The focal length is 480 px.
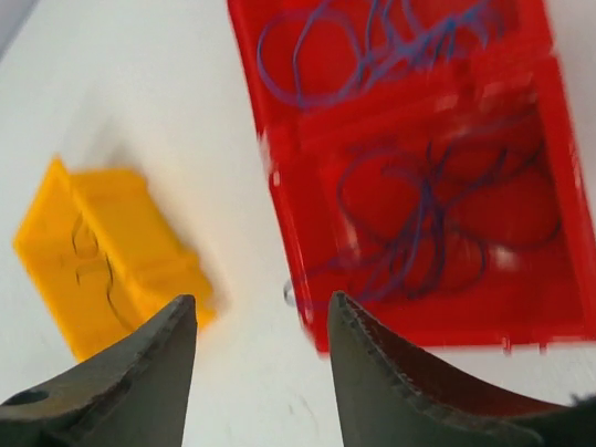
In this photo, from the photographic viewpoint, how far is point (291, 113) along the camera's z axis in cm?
33.0

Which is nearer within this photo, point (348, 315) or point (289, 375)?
point (348, 315)

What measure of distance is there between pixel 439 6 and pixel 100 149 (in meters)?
0.337

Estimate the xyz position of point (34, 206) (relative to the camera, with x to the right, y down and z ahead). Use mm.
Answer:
(-231, -15, 403)

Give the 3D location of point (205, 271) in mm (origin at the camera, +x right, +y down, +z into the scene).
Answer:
(-82, 42, 415)

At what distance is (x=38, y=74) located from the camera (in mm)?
505

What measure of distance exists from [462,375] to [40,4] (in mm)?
563

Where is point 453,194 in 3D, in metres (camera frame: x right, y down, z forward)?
(0.093, -0.017, 0.295)

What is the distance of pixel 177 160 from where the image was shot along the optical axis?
0.416 m

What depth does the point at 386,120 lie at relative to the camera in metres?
0.239

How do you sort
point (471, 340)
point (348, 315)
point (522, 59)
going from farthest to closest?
point (471, 340) → point (522, 59) → point (348, 315)

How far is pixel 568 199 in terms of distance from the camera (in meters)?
0.208

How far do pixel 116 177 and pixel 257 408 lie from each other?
0.775ft

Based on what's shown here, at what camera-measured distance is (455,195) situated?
295 millimetres

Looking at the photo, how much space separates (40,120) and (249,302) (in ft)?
1.076

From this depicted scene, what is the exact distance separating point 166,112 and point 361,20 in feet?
0.621

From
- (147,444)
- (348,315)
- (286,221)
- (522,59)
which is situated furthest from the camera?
(286,221)

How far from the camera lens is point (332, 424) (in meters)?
0.367

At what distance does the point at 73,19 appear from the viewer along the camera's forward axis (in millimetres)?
462

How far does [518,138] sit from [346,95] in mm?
108

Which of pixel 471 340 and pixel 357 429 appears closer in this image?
pixel 357 429

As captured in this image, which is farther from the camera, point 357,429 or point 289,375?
point 289,375

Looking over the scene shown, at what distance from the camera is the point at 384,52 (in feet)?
1.003
